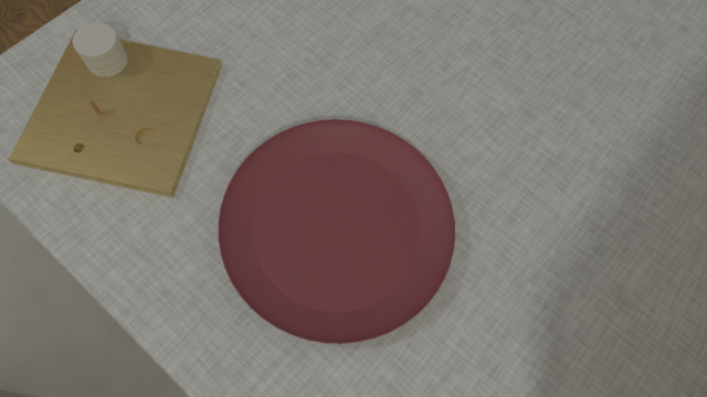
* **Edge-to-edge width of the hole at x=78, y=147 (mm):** 11 millimeters
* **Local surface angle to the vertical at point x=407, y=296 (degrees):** 66°
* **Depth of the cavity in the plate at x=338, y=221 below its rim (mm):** 18 millimeters
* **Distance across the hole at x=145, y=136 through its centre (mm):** 23 millimeters
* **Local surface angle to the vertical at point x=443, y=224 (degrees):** 58°
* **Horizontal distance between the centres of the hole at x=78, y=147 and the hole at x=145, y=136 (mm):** 70 millimeters
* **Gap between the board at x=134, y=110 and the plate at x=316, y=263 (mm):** 59 millimeters
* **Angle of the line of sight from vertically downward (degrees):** 22°
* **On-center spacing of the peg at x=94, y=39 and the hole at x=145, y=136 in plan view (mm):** 113 millimeters
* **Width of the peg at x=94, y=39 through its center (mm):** 45 millimeters
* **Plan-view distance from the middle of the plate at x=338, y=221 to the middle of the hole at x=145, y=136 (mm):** 232 millimeters
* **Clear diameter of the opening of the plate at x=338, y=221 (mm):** 238 millimeters
